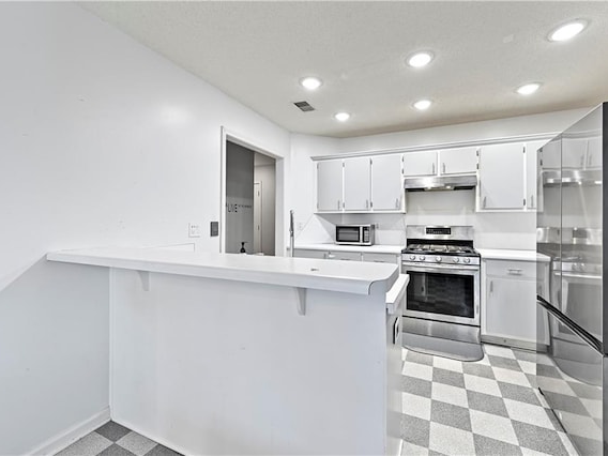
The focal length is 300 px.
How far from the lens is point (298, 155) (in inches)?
164

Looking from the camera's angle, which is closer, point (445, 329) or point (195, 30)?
point (195, 30)

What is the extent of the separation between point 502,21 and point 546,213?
1.24 m

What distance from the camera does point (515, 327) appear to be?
9.34 ft

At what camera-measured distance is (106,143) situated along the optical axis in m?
1.90

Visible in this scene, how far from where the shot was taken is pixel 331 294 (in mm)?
1229

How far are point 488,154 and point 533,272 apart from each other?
1317 mm

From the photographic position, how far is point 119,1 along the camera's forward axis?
1719 mm

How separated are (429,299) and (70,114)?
3351 mm

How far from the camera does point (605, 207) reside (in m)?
1.29

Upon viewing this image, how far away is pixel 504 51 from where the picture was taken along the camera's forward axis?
6.90 feet

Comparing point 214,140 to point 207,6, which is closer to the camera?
point 207,6

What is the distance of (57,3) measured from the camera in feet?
5.43

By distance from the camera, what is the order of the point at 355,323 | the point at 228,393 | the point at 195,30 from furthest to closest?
the point at 195,30, the point at 228,393, the point at 355,323

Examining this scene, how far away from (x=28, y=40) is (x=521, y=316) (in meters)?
4.12

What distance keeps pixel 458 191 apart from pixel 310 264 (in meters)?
3.11

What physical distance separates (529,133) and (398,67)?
2.05m

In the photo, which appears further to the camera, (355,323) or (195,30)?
(195,30)

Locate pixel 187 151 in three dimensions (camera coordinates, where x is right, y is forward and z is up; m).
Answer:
(-0.94, 2.48, 0.62)

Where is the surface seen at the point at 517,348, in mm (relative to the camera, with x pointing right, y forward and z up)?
(2092, 2862, -1177)

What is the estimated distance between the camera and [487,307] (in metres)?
2.97

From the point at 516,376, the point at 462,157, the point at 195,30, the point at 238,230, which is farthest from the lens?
the point at 238,230

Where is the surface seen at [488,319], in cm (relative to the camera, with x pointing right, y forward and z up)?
(187, 296, -92)
